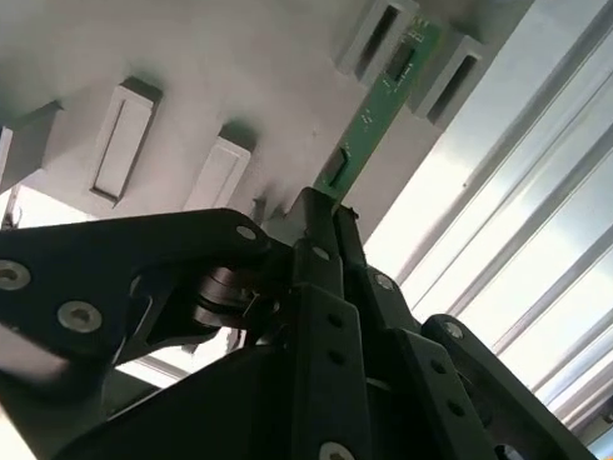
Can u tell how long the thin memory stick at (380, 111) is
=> around 6.2 centimeters
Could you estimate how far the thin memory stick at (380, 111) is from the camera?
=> around 16.2 centimeters
